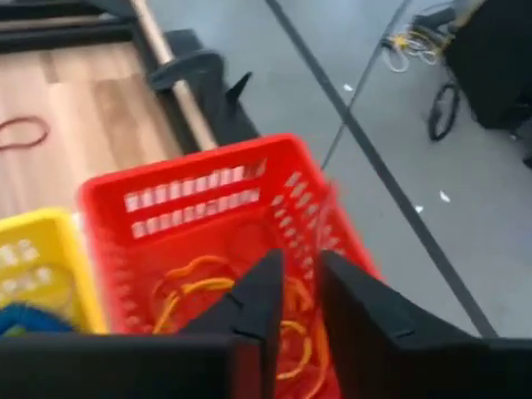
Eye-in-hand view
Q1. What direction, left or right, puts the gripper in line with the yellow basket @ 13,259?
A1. left

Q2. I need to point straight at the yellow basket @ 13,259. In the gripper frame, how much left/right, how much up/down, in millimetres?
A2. 121 mm to the left, then 21 mm down

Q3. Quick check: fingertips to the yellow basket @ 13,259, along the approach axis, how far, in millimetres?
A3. 38 mm

